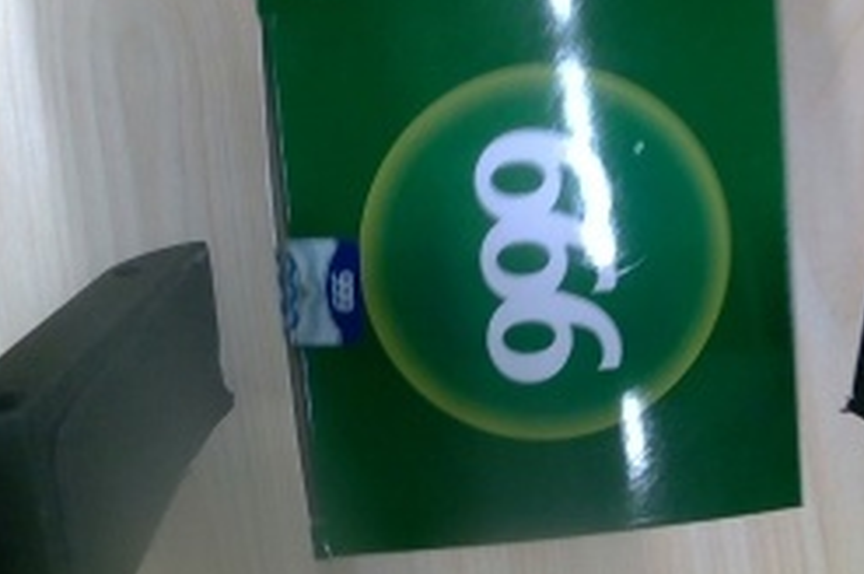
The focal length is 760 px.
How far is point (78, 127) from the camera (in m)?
0.182
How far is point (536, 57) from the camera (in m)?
0.110
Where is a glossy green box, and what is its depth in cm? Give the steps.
Location: (526, 103)
Edges: (361, 264), (786, 224)
Size in pixels = √((786 − 361)² + (264 − 224)²) = 427 px
True size ≈ 6.3 cm
Distance from the camera = focal length × true size / size in pixels = 760 × 6.3 / 427 = 11.2 cm
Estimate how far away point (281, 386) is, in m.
0.192
